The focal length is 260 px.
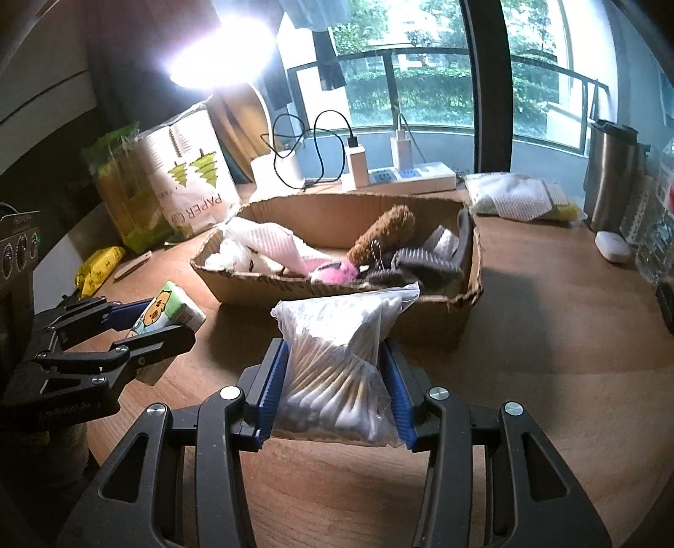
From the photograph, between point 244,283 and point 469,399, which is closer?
point 469,399

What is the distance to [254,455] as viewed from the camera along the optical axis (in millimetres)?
154

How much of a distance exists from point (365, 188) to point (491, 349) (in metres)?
0.29

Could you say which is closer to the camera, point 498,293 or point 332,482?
point 332,482

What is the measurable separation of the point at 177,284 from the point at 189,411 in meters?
0.32

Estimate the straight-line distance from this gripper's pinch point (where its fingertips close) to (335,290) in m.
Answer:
0.05

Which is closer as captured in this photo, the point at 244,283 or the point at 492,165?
the point at 244,283

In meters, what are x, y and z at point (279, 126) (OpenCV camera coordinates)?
(-0.105, -0.291, 0.439)

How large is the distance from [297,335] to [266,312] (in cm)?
15.3

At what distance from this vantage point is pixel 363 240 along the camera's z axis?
0.24m

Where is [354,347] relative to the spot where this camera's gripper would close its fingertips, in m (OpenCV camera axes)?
(0.007, -0.008, -0.028)

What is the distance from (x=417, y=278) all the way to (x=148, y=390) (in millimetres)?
288

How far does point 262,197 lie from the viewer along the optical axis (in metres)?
0.46

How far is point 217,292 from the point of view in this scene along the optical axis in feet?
0.85

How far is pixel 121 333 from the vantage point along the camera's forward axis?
10.87 inches

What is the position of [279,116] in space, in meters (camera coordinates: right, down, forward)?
(-0.101, -0.302, 0.420)

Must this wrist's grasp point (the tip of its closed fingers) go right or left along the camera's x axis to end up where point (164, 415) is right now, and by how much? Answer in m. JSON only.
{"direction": "left", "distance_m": 0.054}

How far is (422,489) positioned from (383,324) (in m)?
0.12

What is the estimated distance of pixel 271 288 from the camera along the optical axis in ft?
0.66

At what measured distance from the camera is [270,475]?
0.14 metres

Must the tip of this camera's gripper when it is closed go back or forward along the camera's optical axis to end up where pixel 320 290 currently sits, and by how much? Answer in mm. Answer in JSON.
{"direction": "forward", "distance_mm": 49}

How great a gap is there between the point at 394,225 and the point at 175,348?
0.19 meters

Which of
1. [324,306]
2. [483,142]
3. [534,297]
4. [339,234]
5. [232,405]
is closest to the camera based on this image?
[232,405]

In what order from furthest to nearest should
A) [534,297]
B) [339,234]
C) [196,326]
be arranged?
1. [339,234]
2. [534,297]
3. [196,326]

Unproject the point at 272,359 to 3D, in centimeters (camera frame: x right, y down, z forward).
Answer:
(-2.4, 3.3, 9.8)

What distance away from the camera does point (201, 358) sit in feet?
0.75

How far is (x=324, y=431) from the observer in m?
0.09
